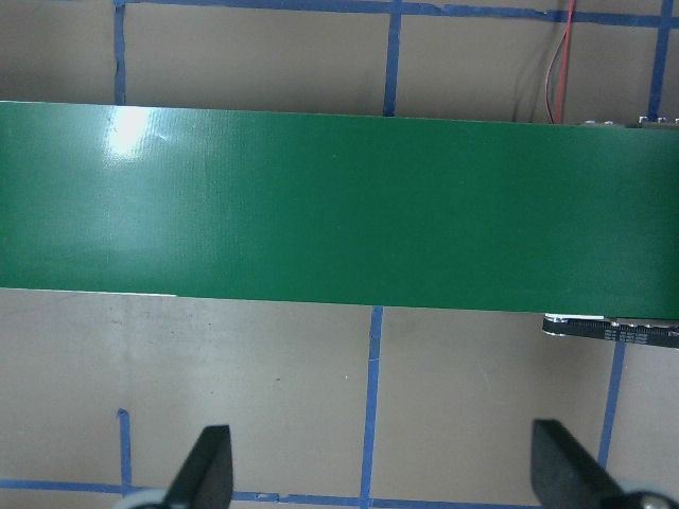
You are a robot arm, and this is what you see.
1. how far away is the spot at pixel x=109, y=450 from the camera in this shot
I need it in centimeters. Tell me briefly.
The spot at pixel x=109, y=450 is at a depth of 50 centimeters.
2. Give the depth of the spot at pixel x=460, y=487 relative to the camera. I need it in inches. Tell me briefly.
The distance between the lens and the spot at pixel x=460, y=487 is 20 inches.
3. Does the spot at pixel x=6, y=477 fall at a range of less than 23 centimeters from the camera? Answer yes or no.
no
